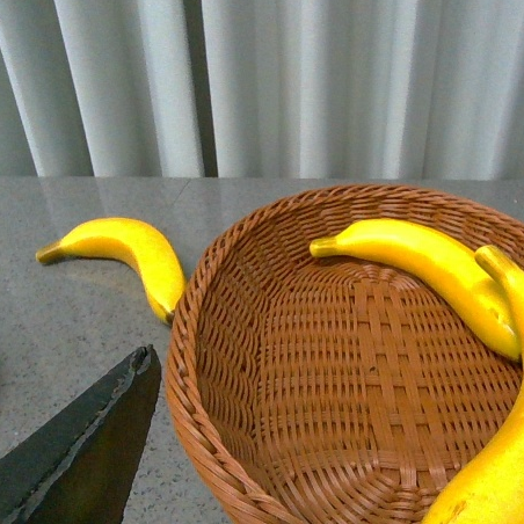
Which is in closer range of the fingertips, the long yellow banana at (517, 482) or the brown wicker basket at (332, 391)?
long yellow banana

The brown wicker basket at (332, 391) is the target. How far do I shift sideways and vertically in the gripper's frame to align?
right: 1.4 cm and down: 14.5 cm

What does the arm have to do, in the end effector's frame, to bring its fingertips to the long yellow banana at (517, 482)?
right: 8.1 cm, down: 10.2 cm and forward: 3.6 cm

